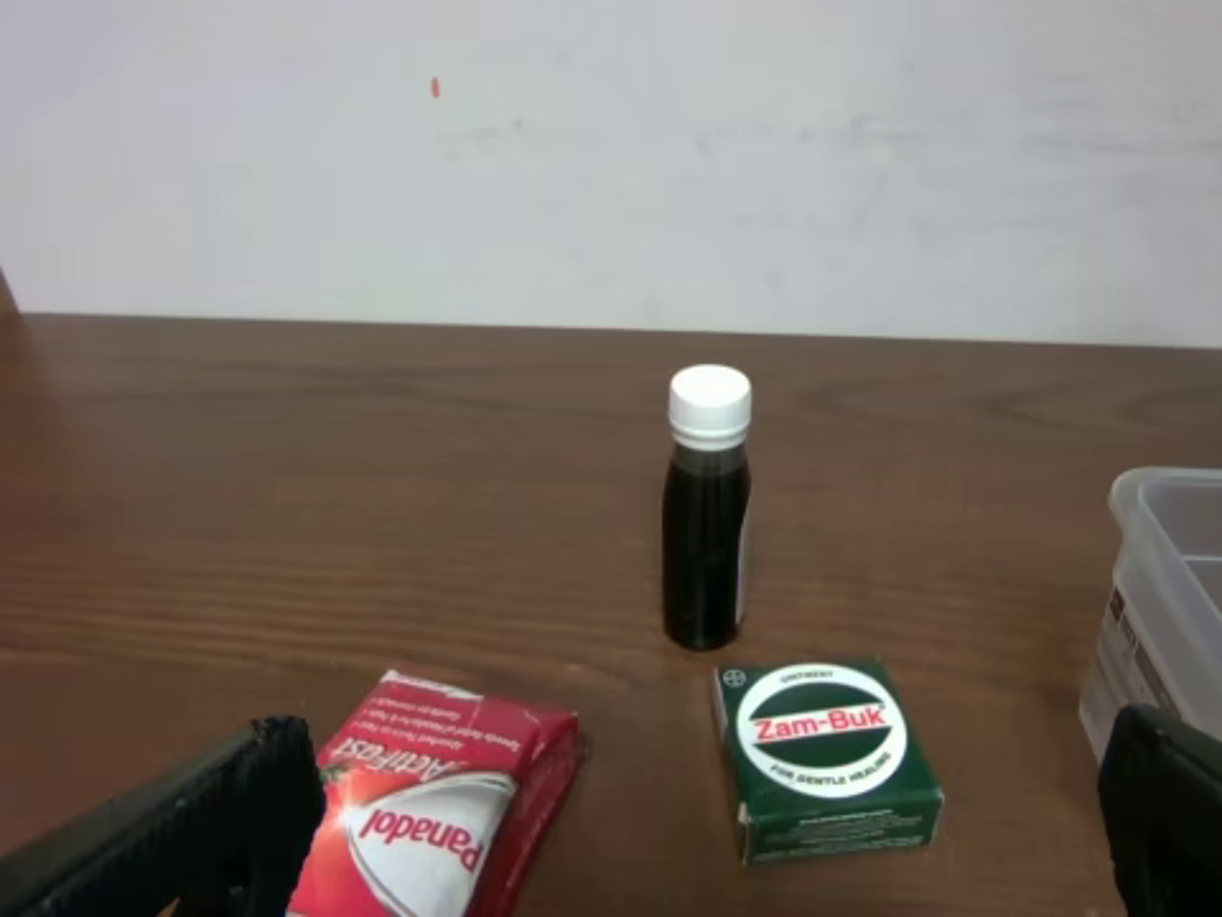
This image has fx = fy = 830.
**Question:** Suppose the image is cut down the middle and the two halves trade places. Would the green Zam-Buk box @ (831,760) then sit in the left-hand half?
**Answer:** yes

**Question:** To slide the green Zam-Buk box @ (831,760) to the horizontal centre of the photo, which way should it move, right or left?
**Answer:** left

